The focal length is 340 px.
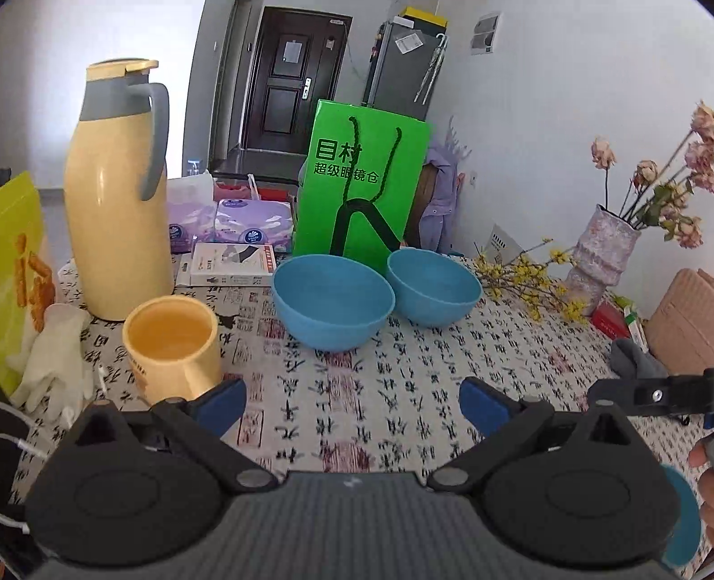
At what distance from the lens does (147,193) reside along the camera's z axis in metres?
0.298

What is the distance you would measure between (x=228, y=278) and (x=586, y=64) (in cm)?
157.2

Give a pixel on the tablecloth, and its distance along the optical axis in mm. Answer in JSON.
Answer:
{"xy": [402, 379], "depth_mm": 396}

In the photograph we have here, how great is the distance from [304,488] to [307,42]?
4.968m

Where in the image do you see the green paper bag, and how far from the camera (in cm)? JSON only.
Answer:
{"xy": [362, 177], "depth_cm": 48.4}

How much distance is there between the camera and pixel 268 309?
1.468ft

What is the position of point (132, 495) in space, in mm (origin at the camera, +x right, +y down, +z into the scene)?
(-42, 38, 43)

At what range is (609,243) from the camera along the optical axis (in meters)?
0.567

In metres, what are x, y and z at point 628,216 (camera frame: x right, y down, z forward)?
(0.575, -0.159, 0.527)

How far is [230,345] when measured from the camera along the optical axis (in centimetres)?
37.7

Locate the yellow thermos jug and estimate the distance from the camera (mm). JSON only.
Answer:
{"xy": [114, 200], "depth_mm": 283}

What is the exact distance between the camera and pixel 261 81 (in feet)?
12.629

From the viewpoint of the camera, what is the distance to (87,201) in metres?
0.270

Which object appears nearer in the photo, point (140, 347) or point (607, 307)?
point (140, 347)

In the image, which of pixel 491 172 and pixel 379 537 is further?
pixel 491 172

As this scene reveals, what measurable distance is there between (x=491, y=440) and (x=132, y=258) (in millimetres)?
400

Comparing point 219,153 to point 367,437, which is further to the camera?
point 219,153

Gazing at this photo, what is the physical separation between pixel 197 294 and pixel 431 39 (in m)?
3.062

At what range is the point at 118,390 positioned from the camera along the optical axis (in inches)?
10.87

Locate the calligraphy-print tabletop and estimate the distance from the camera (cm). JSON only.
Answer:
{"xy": [357, 394], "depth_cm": 36.2}

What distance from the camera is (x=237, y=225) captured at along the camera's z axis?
0.523 meters
